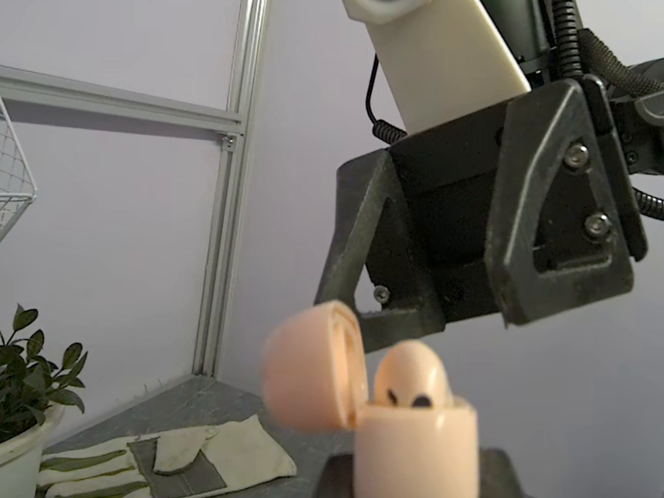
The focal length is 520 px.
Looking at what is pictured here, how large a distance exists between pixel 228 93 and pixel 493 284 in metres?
0.82

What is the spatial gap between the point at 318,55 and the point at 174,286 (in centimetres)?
41.0

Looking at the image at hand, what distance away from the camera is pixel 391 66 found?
0.620ft

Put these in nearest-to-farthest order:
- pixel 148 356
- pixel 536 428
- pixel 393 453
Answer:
1. pixel 393 453
2. pixel 536 428
3. pixel 148 356

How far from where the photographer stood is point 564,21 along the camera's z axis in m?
0.23

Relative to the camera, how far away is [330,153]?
0.84 meters

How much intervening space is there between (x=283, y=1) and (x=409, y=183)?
75.3 cm

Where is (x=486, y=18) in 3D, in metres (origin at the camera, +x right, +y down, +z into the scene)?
(0.054, -0.075, 0.168)

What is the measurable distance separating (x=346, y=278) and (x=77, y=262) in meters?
0.64

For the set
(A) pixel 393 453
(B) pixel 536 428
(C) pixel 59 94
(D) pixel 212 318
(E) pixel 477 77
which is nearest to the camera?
(A) pixel 393 453

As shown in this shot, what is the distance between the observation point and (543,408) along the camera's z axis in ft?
2.40

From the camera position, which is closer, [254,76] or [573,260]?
[573,260]

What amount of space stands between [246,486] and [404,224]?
53.0cm

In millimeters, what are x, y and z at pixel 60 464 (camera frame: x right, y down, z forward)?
(-282, 210, 631)

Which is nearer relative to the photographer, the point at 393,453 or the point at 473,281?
the point at 393,453

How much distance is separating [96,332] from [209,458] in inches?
8.72

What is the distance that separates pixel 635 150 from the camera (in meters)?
0.23

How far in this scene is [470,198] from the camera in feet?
0.61

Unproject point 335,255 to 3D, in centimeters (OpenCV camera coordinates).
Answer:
(0.2, 0.1, 14.6)

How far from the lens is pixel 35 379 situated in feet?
1.38

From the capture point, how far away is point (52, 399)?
0.44 m

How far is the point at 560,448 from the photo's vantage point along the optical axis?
0.73m

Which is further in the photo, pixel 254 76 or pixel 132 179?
pixel 254 76
